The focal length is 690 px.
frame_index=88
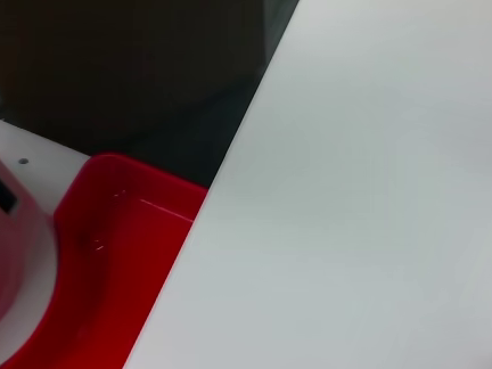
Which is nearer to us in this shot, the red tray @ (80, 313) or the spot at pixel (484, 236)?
The spot at pixel (484, 236)
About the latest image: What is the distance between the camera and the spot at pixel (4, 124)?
87.9 cm
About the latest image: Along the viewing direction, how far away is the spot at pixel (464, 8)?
26.2 cm
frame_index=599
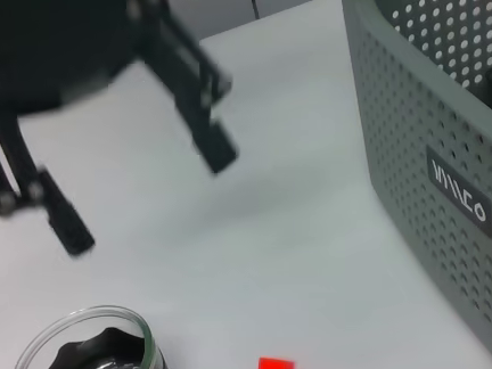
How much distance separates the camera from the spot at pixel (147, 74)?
69.3 cm
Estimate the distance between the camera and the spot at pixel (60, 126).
65.2 cm
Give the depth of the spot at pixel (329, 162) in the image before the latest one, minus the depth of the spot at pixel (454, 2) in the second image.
-21.9 cm
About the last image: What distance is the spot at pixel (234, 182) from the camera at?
52.8 cm
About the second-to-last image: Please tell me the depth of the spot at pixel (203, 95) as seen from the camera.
102.2 cm
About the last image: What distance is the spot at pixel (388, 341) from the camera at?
38.4 cm
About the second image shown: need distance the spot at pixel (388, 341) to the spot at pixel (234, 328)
9.4 cm
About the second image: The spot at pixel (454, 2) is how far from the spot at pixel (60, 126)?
37.0 cm
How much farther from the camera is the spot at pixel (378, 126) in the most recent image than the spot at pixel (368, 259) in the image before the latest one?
17.9 cm
